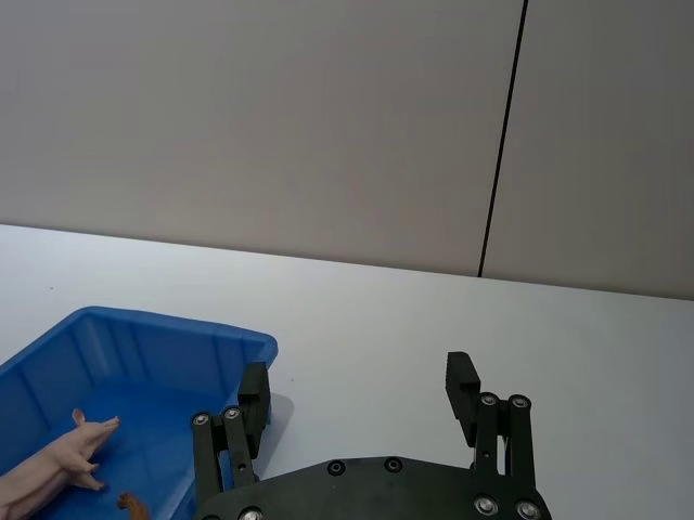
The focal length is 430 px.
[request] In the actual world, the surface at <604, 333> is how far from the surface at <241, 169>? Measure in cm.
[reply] 45.5 cm
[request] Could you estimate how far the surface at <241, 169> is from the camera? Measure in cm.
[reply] 54.3 cm
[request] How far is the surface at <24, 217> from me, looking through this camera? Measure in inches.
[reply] 26.1 in
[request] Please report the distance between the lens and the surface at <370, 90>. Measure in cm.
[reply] 46.3 cm
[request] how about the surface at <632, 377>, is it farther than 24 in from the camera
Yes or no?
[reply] no
